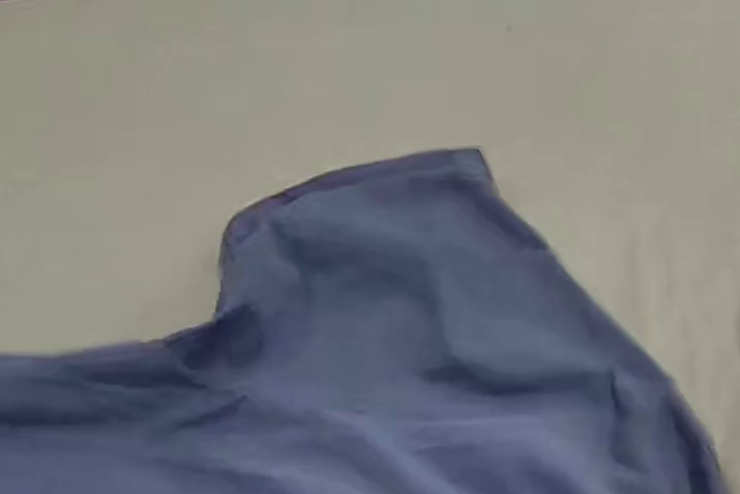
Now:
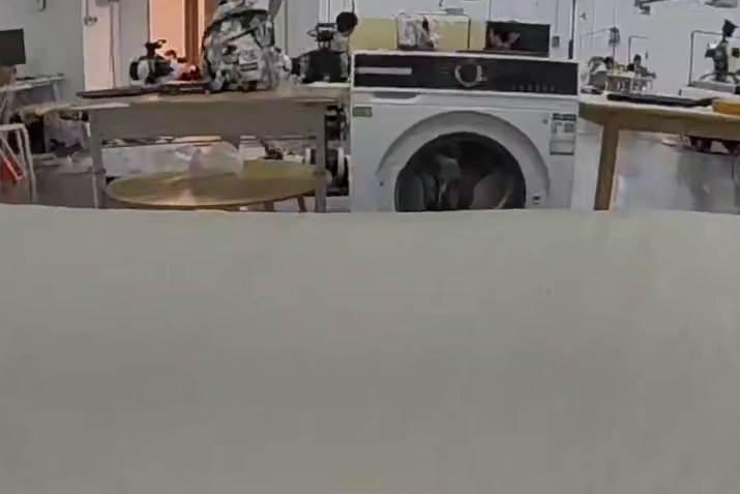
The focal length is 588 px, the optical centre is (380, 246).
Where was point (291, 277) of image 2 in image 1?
[216, 29]
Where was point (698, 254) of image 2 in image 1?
[681, 8]
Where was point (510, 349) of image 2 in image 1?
[460, 89]
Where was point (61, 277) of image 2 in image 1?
out of view
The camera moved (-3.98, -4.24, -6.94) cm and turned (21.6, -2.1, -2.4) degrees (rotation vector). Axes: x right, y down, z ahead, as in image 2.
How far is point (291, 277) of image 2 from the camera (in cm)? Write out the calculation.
Match in image 1: (216, 29)
Lens distortion: too large to triangulate
Depth ≈ 71.0 cm
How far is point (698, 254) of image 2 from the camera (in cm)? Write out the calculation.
Match in image 1: (681, 8)
Lens distortion: too large to triangulate
Depth ≈ 79.8 cm
